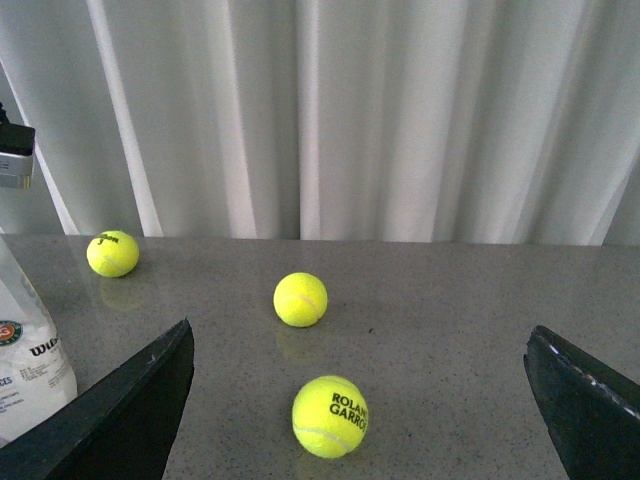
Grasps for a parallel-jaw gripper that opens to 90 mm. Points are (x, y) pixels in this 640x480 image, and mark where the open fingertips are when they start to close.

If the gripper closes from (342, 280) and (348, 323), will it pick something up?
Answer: No

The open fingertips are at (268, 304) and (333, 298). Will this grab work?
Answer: Yes

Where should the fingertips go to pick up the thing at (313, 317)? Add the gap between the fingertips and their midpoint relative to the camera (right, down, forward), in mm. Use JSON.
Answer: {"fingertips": [[269, 301], [332, 301]], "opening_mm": 78, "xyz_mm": [-24, 71, 501]}

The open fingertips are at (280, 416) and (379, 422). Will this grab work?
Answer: Yes

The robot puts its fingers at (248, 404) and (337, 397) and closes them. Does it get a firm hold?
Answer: No

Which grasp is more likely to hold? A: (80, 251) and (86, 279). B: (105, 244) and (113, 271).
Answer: B

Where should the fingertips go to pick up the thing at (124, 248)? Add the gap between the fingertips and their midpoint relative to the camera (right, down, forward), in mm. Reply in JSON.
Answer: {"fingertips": [[80, 264], [145, 247]], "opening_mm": 89, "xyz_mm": [-305, 16, 586]}

